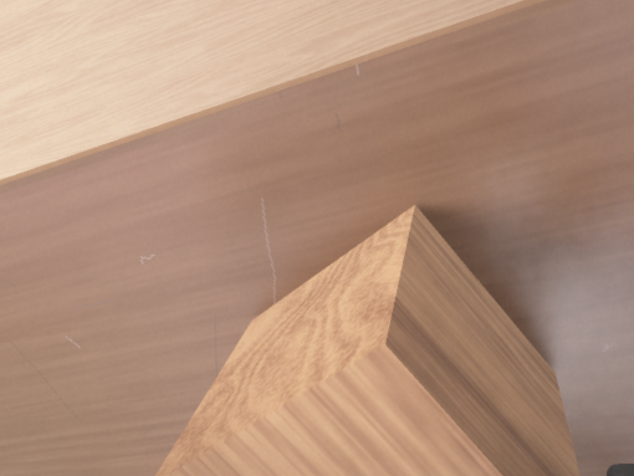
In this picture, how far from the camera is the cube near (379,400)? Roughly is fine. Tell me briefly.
It's about 79 millimetres away.

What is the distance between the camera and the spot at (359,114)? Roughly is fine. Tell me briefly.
The spot at (359,114) sits about 116 millimetres away.

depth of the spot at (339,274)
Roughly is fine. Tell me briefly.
The spot at (339,274) sits about 120 millimetres away.

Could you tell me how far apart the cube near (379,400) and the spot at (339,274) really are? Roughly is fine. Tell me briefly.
About 44 millimetres.

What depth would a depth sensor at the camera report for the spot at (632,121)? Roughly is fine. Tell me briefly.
Estimated at 104 millimetres.

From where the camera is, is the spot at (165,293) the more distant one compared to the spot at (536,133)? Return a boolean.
true

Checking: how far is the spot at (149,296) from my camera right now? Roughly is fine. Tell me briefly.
The spot at (149,296) sits about 149 millimetres away.

